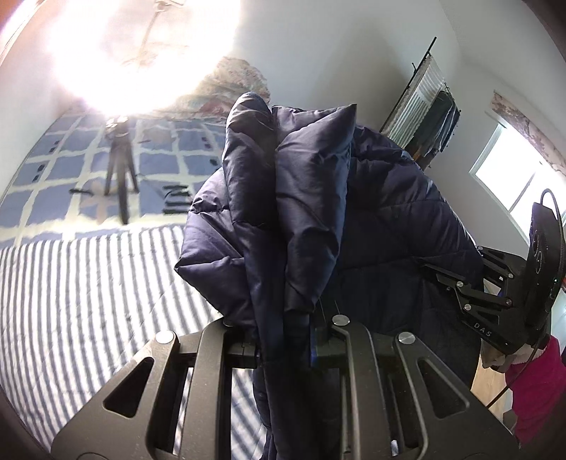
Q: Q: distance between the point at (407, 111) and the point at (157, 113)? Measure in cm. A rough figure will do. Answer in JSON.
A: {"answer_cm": 179}
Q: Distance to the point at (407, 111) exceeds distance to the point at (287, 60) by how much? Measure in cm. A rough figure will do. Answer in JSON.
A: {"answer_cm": 32}
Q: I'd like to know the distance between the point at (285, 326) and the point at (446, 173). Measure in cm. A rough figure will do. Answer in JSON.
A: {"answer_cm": 289}
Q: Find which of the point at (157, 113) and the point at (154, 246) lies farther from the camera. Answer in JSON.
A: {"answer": "point at (157, 113)"}
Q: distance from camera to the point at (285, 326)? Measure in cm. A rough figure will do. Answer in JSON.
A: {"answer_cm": 7}
